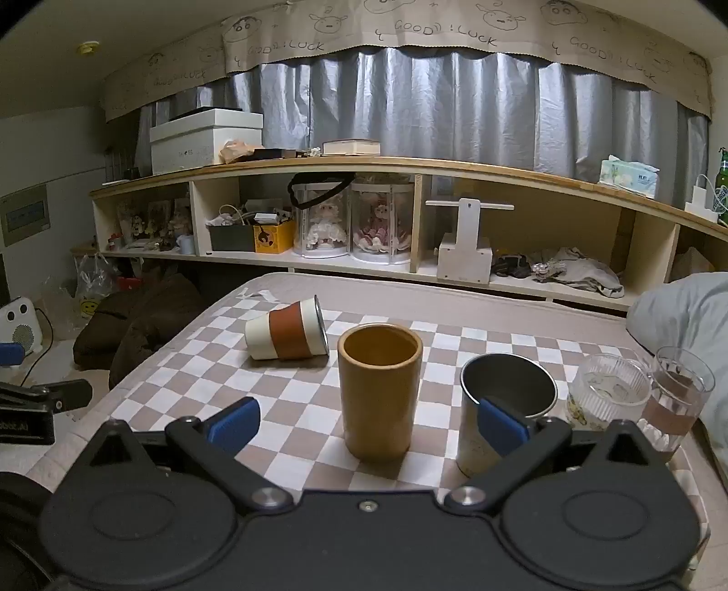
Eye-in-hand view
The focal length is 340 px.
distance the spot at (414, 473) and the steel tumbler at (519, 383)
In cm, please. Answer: Going straight from the spot at (414, 473) to the steel tumbler at (519, 383) covers 13.1 centimetres.
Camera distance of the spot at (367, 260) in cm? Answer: The camera is separated from the spot at (367, 260) by 92.3 centimetres.
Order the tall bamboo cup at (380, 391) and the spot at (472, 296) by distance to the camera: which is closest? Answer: Of the tall bamboo cup at (380, 391) and the spot at (472, 296), the one in front from the camera's view is the tall bamboo cup at (380, 391).
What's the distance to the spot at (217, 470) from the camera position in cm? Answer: From the viewpoint of this photo, the spot at (217, 470) is 6.3 centimetres away.
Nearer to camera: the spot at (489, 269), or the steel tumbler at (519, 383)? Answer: Comparing how far the spot at (489, 269) and the steel tumbler at (519, 383) are from the camera, the nearer is the steel tumbler at (519, 383).
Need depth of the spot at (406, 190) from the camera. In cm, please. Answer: In camera coordinates, the spot at (406, 190) has a depth of 84.2 centimetres.
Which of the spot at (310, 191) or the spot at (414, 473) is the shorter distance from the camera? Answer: Between the spot at (310, 191) and the spot at (414, 473), the one that comes first in depth is the spot at (414, 473).
